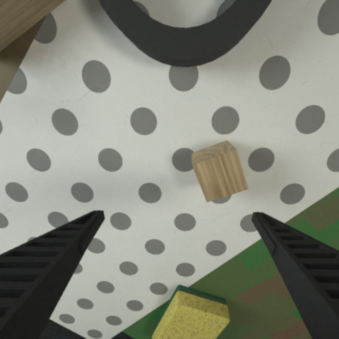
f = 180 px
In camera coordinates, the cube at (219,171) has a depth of 11.9 centimeters.
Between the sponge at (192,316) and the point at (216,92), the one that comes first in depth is the point at (216,92).
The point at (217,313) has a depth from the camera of 19.0 centimeters.
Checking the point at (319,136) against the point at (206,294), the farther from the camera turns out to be the point at (206,294).
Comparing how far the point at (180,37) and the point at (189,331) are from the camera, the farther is the point at (189,331).
